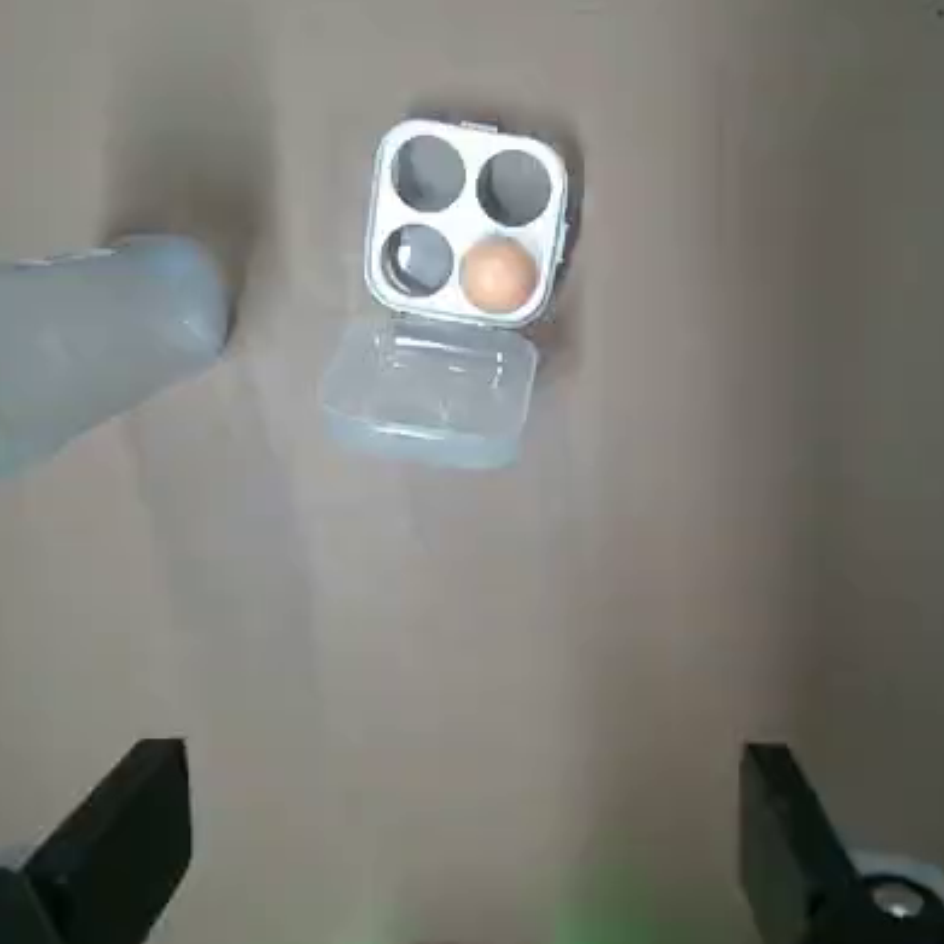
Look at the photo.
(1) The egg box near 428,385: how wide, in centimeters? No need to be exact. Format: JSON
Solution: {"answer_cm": 10}
